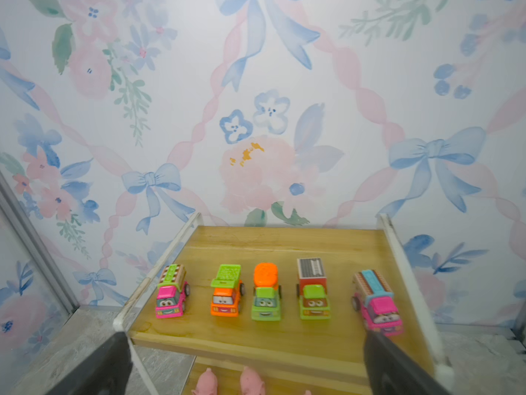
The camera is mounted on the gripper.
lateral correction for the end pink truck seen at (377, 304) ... Right
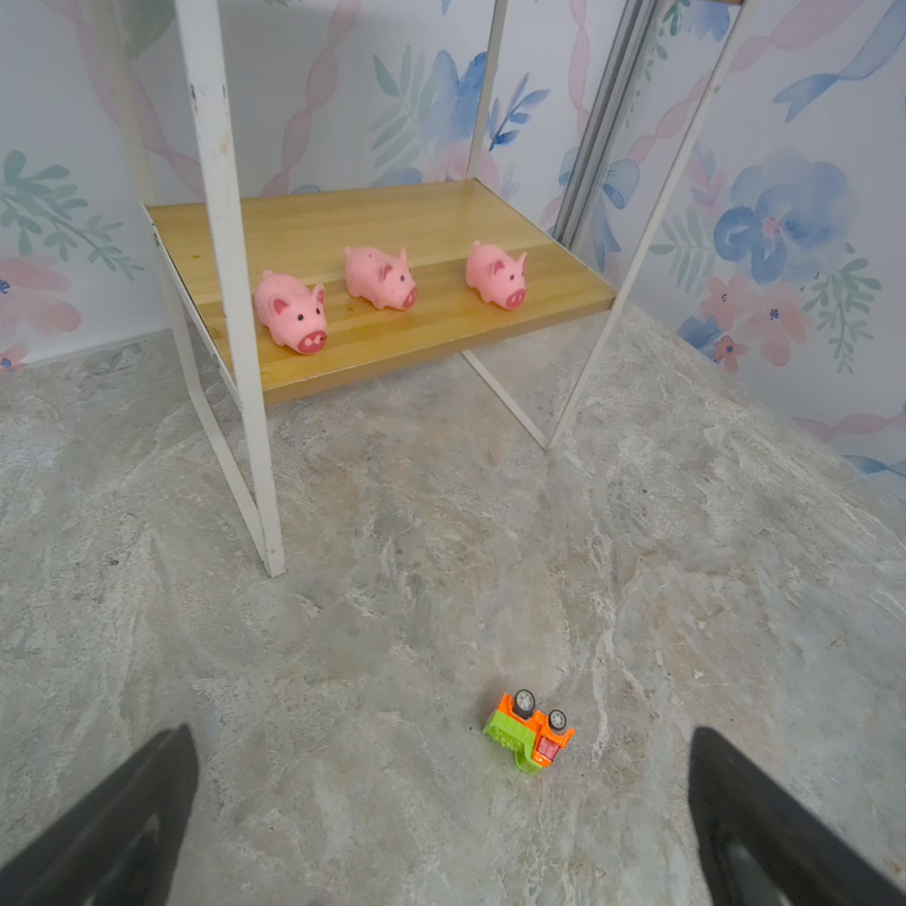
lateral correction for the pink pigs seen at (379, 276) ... Left
